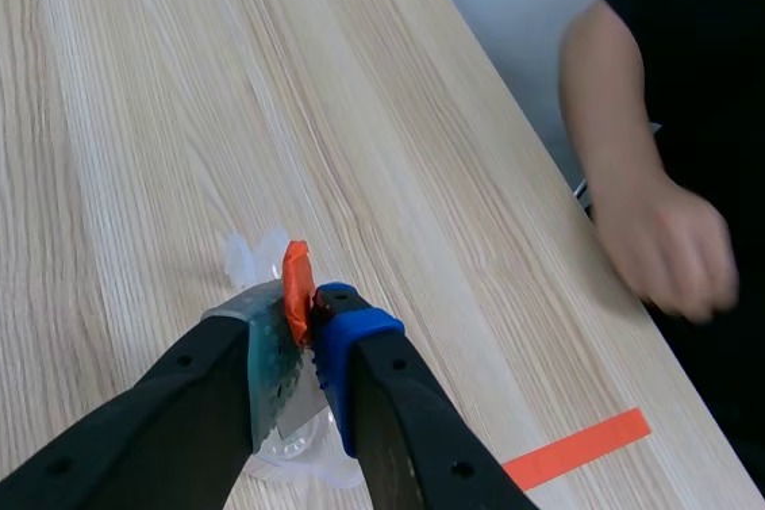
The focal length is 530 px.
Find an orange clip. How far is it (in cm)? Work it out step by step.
Location: (298, 291)
Edges: (295, 241), (303, 346)
Size in the image = √((303 − 295)² + (346 − 241)²) = 105 px
Actual size ≈ 2.4 cm
Depth = focal length × actual size / size in the image = 530 × 2.4 / 105 = 12.1 cm
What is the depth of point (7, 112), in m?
0.36
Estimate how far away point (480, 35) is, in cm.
70.3
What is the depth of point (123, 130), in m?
0.38
